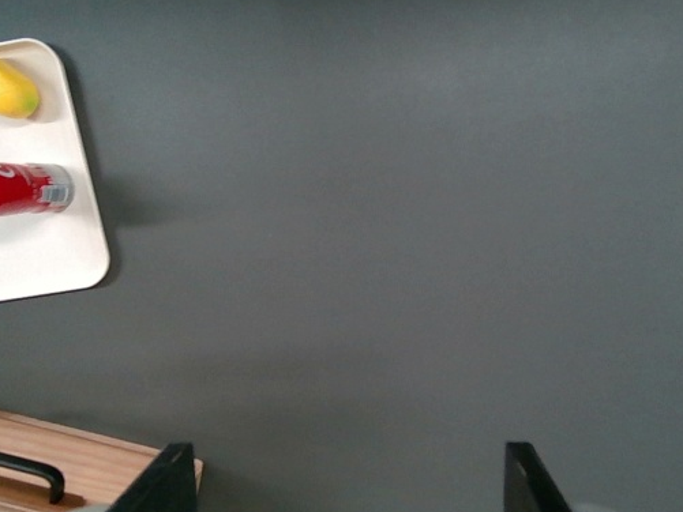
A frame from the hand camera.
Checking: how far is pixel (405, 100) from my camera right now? 55.6 cm
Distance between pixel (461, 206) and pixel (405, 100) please 12.7 cm
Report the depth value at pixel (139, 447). 63.1 cm
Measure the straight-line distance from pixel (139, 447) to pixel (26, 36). 47.3 cm
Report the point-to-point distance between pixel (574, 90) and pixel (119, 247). 52.4 cm
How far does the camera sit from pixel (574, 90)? 53.9 cm
